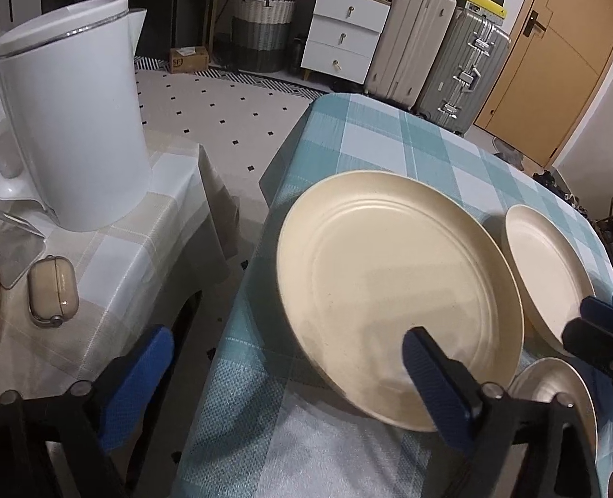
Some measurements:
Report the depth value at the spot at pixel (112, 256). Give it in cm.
30.2 centimeters
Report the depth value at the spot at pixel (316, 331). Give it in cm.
19.6 centimeters
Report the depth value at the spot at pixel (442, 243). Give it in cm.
28.6 centimeters
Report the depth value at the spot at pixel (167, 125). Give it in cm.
119.5 centimeters
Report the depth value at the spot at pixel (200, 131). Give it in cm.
121.0 centimeters
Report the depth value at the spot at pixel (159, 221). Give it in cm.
35.3 centimeters
